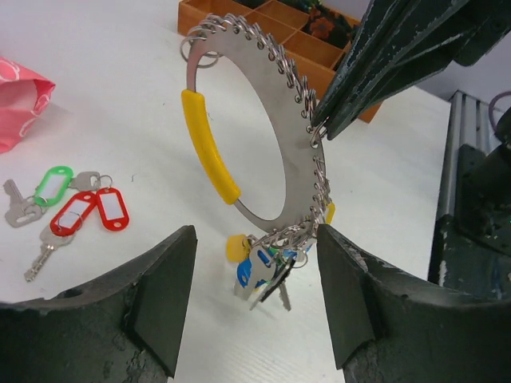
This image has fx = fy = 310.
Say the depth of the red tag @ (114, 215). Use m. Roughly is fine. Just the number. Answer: 0.27
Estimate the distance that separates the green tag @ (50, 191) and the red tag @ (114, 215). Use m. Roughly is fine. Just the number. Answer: 0.06
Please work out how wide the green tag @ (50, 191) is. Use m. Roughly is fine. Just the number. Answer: 0.02
